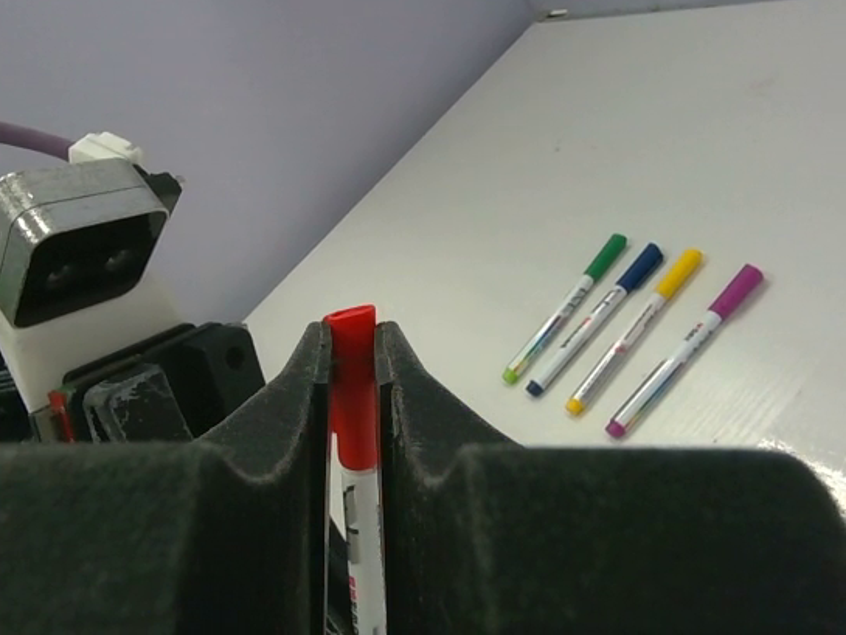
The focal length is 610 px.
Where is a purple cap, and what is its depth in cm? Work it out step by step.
Location: (747, 278)
Opposite edges: (716, 313), (757, 268)
Apparent size = sqrt((757 - 716)^2 + (313 - 268)^2) = 61 px
Real size: about 3.8 cm
Distance = focal length * real size / apparent size = 610 * 3.8 / 61 = 38.0 cm
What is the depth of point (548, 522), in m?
0.032
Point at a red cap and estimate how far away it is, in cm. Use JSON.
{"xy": [354, 325], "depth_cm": 14.5}
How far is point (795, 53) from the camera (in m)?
0.493
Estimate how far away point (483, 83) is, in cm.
79.7
